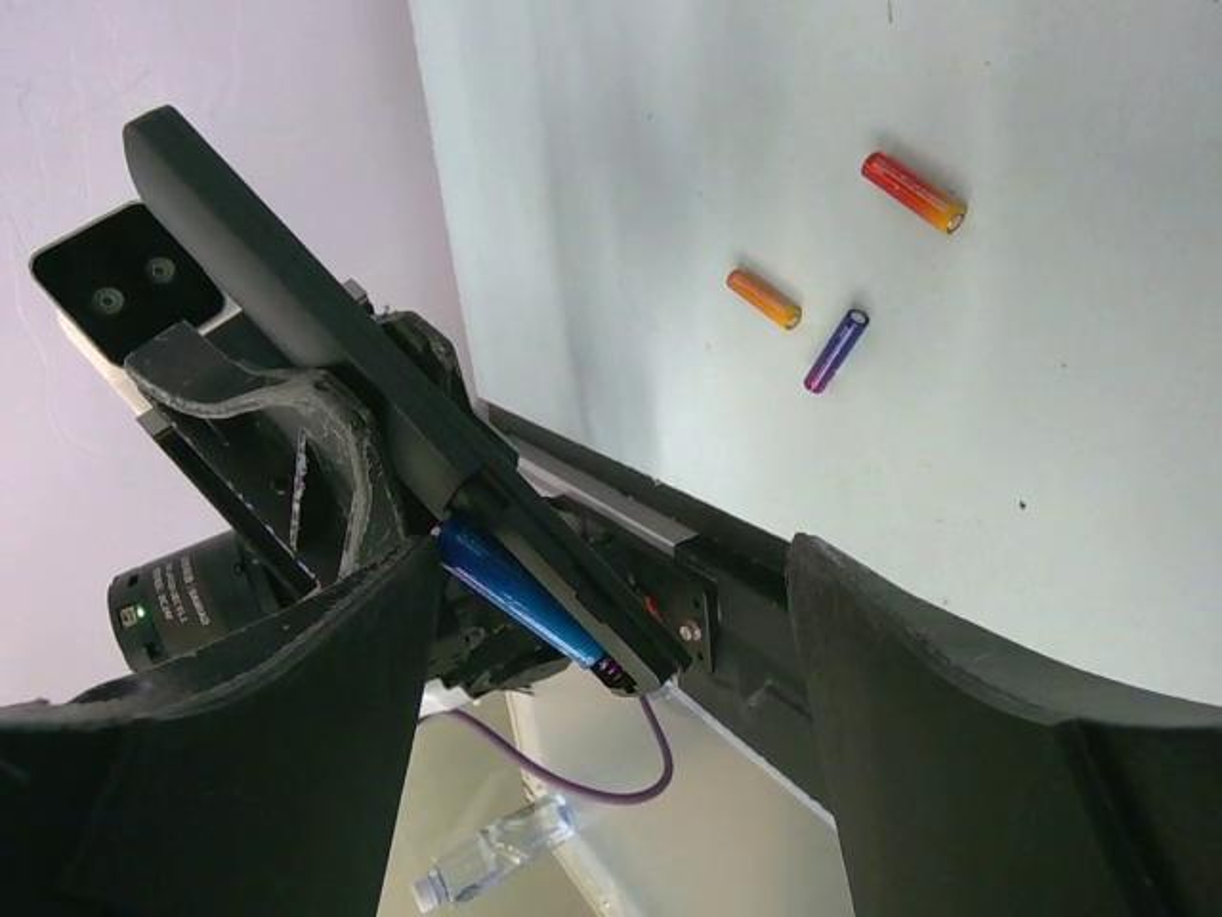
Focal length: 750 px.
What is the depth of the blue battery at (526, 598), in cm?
15.3
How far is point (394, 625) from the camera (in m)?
0.12
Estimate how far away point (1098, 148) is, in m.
0.22
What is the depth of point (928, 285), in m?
0.28
